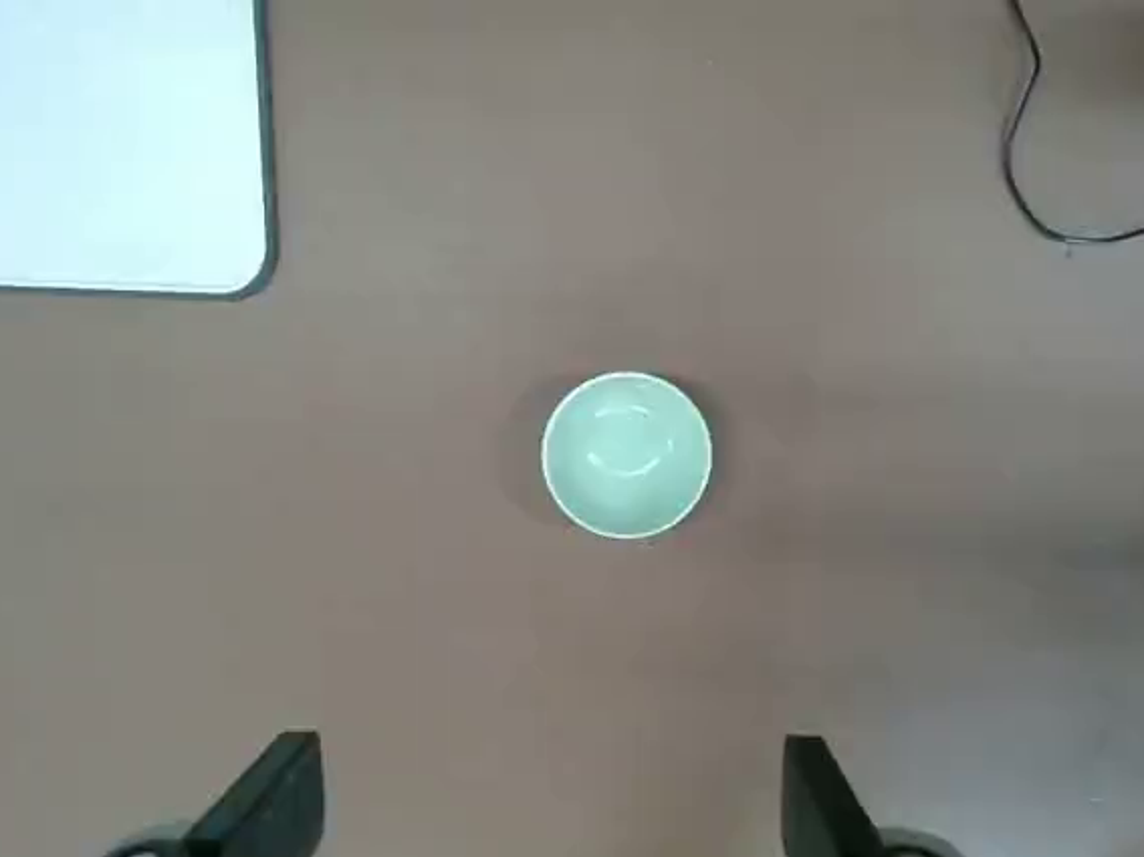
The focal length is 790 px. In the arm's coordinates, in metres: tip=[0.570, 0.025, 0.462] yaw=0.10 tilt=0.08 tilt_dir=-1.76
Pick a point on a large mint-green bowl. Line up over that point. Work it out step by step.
Large mint-green bowl: pixel (624, 442)
Going straight down, the gripper lands at: (610, 445)
Offset right in the picture ~ 0.010 m
Offset up in the picture ~ 0.002 m
Picture right, in the arm's axes = (cos(yaw), sin(yaw)) = (cos(0.10), sin(0.10)) = (0.995, 0.100)
Picture up, in the arm's axes = (-sin(yaw), cos(yaw)) = (-0.100, 0.995)
Move = offset right * picture right + offset up * picture up = 0.010 * (0.995, 0.100) + 0.002 * (-0.100, 0.995) = (0.010, 0.003) m
Target = tip + move = (0.570, 0.025) + (0.010, 0.003) = (0.580, 0.028) m
Length of the move = sqrt(0.010**2 + 0.003**2) = 0.010 m
Lined up before moving (within 0.02 m)? 0.010 < 0.02, so yes
